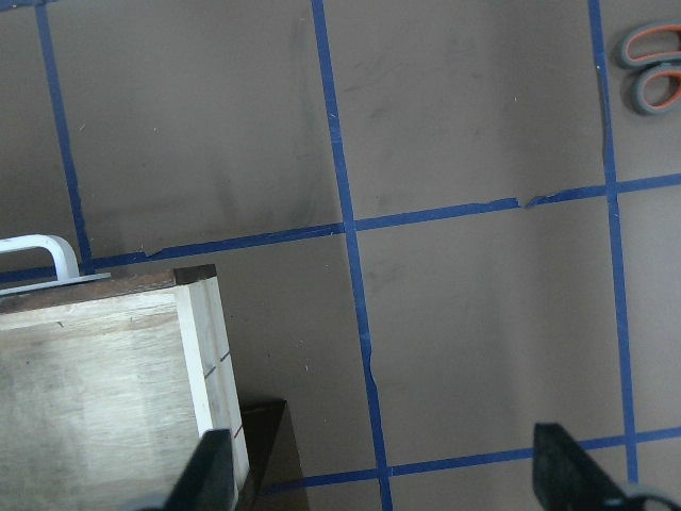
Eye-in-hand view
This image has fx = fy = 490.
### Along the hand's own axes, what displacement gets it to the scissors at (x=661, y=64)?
right: 26.0 centimetres, up: 19.6 centimetres, forward: 28.8 centimetres

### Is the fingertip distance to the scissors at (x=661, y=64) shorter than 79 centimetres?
yep

